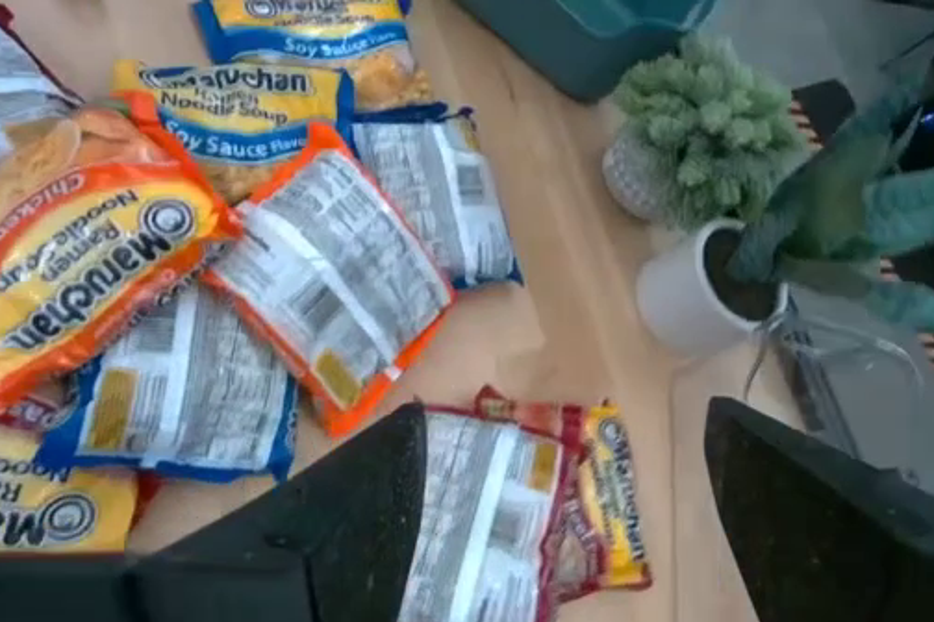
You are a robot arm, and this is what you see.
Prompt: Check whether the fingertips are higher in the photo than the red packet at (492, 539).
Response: Yes.

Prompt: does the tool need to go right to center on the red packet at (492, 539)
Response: No.

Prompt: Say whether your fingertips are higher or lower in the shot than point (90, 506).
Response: Higher.

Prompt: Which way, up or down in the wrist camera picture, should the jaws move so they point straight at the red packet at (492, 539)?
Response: Down.

